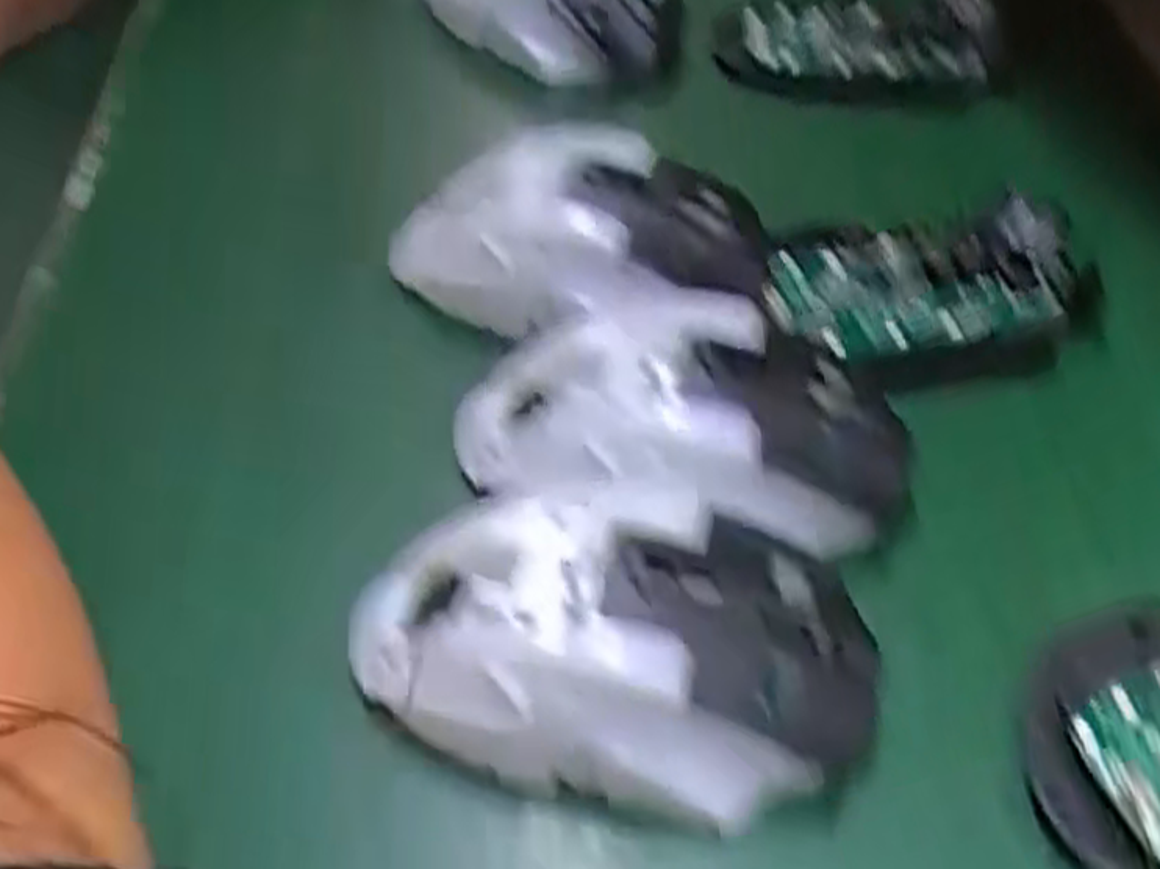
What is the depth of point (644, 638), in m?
0.246
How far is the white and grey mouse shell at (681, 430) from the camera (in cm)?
31.0
